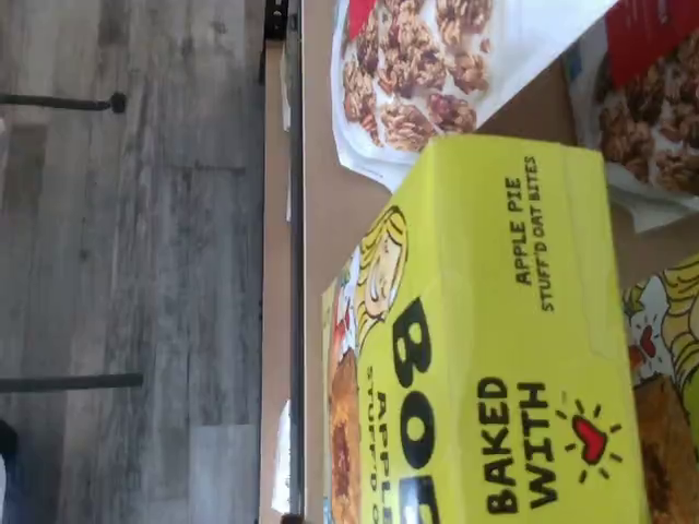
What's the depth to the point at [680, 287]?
about 9.6 inches
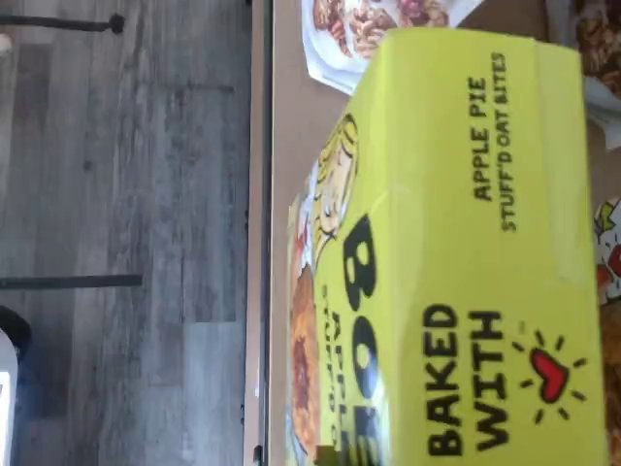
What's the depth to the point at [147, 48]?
about 42.0 inches
